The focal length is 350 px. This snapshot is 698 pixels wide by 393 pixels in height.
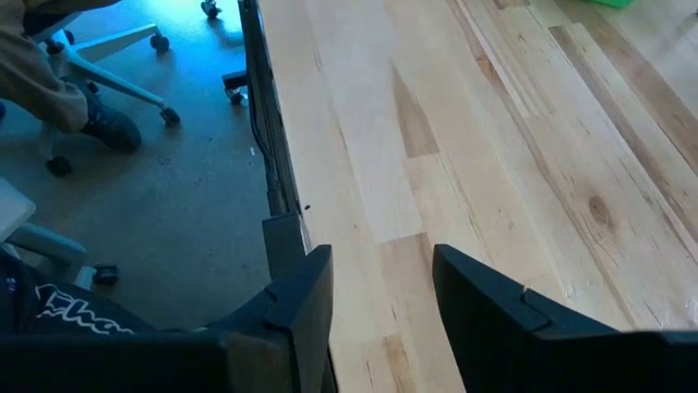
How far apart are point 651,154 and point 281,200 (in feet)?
1.136

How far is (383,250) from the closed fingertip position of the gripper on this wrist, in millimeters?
171

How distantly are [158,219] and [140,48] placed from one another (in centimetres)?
74.7

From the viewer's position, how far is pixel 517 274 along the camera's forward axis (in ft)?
0.904

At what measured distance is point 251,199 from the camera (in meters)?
1.120

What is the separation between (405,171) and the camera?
0.310m

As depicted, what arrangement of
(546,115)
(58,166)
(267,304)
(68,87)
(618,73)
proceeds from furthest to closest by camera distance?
(58,166)
(68,87)
(618,73)
(546,115)
(267,304)

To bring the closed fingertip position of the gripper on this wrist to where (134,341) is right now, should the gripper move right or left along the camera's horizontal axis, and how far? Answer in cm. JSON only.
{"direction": "left", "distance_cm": 3.2}

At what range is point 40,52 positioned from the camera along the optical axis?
2.756ft

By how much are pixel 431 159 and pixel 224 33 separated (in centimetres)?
139.8

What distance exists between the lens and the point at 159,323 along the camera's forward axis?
94.8 centimetres

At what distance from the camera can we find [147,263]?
1.016 meters

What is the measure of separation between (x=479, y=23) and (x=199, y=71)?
1.219 m

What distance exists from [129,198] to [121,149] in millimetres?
179

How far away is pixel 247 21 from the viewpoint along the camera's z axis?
384mm

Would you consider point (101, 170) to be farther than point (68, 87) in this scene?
Yes

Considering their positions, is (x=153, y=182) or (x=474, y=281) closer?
(x=474, y=281)

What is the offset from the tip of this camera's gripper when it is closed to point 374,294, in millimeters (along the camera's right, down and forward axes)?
(3, 55, 154)

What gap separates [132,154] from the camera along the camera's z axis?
3.832 feet

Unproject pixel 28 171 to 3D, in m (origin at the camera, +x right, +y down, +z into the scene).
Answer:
(-1.044, -0.076, 1.116)

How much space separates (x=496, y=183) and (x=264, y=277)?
33.09 inches

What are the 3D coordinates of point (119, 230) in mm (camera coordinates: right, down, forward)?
(-711, 106, 1053)

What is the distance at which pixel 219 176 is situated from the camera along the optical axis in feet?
3.775

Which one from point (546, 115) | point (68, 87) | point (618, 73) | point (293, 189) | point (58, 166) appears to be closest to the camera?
point (293, 189)

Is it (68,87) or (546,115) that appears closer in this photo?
(546,115)

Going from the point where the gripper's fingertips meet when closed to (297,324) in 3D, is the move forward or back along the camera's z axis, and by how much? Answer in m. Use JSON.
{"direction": "back", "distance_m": 0.047}

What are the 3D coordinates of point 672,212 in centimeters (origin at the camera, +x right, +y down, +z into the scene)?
(27.7, 1.5, 30.6)
